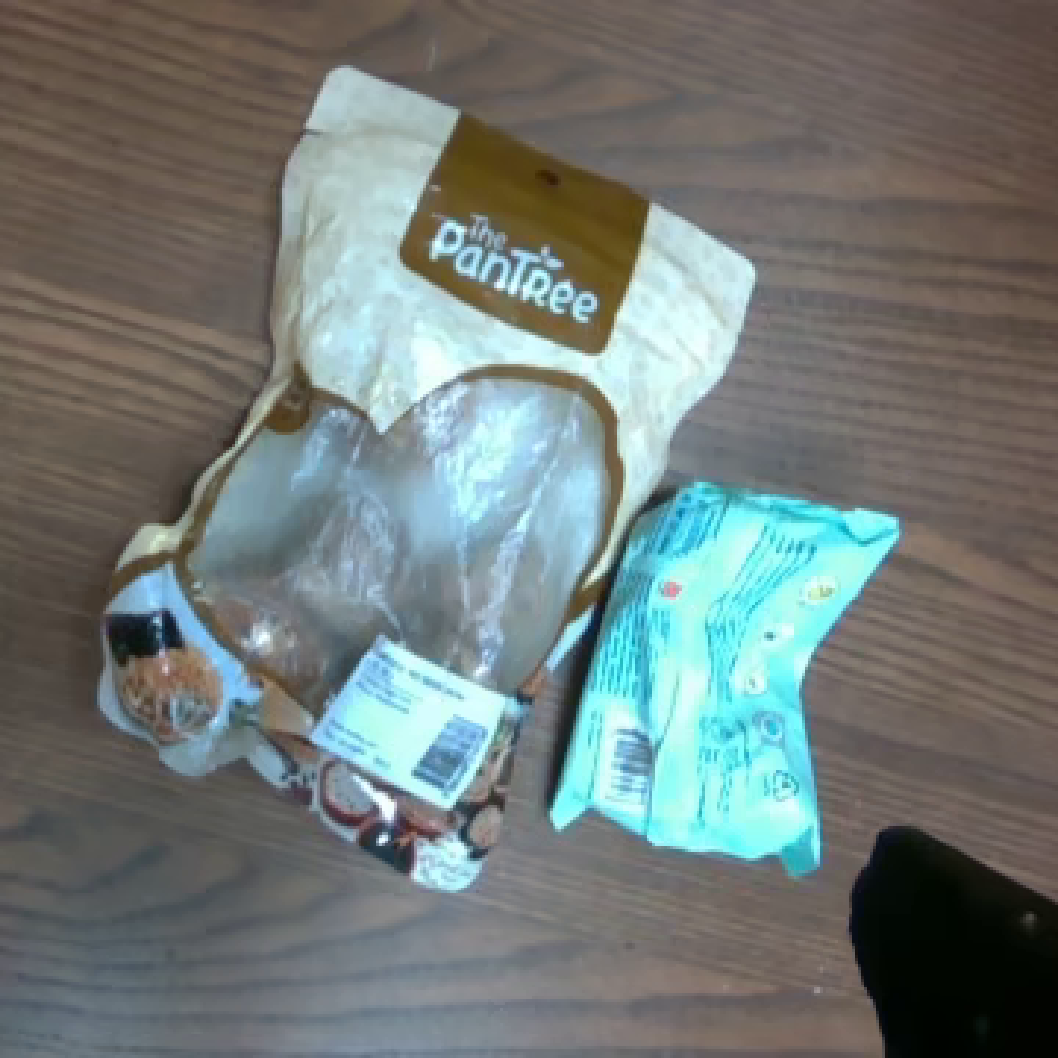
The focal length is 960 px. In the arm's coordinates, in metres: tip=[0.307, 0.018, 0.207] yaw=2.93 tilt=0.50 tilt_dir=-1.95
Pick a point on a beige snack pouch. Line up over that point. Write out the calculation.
Beige snack pouch: at (345, 615)
Going straight down, the gripper lands at: (333, 670)
Gap right in the picture ≈ 0.004 m
Gap up in the picture ≈ 0.016 m
Picture right, in the arm's axes = (cos(yaw), sin(yaw)) = (cos(2.93), sin(2.93)) = (-0.978, 0.210)
Picture up, in the arm's axes = (-sin(yaw), cos(yaw)) = (-0.210, -0.978)
Move = gap right × picture right + gap up × picture up = 0.004 × (-0.978, 0.210) + 0.016 × (-0.210, -0.978) = (-0.007, -0.015) m
Goal = tip + move = (0.307, 0.018) + (-0.007, -0.015) = (0.300, 0.003) m
Length of the move = √((-0.007)² + (-0.015)²) = 0.017 m
Lined up to begin with (within 0.02 m)? 0.017 < 0.02, so yes
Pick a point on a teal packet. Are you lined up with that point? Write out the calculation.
Teal packet: at (750, 562)
Going straight down, the gripper lands at: (333, 670)
Gap right in the picture ≈ 0.124 m
Gap up in the picture ≈ 0.032 m
Picture right, in the arm's axes = (cos(yaw), sin(yaw)) = (cos(2.93), sin(2.93)) = (-0.978, 0.210)
Picture up, in the arm's axes = (-sin(yaw), cos(yaw)) = (-0.210, -0.978)
Move = gap right × picture right + gap up × picture up = 0.124 × (-0.978, 0.210) + 0.032 × (-0.210, -0.978) = (-0.128, -0.005) m
Goal = tip + move = (0.307, 0.018) + (-0.128, -0.005) = (0.179, 0.013) m
Length of the move = √((-0.128)² + (-0.005)²) = 0.128 m
Lined up (within 0.02 m)? 0.128 ≥ 0.02, so no
